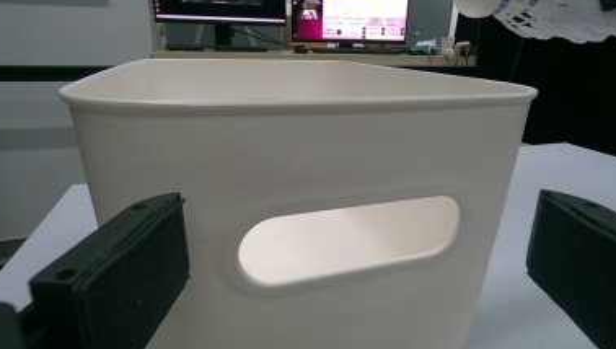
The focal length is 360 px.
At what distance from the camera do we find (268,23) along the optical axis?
65.72 inches

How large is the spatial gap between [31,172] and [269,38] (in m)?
1.23

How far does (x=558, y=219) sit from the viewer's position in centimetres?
7.1

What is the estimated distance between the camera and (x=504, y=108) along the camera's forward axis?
12.5 cm

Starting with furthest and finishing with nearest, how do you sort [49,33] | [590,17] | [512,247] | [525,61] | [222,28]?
1. [222,28]
2. [525,61]
3. [49,33]
4. [512,247]
5. [590,17]

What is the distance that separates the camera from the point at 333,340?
5.54 inches

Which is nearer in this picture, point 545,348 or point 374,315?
point 374,315

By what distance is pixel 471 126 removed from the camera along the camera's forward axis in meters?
0.12

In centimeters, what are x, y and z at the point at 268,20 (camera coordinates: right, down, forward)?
(-18.3, -71.3, 165.9)

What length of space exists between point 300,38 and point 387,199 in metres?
1.71

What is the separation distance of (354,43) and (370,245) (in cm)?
160.7

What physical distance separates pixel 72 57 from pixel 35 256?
1133 millimetres

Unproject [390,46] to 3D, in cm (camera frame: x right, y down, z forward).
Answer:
(40.6, -62.8, 173.7)

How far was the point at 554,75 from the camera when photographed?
4.186 ft

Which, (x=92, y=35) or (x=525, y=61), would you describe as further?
(x=525, y=61)

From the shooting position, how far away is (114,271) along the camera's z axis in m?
0.06

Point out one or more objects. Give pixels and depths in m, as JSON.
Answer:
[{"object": "shuttlecock", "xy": [561, 12], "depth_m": 0.191}]

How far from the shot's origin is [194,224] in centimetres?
10.7
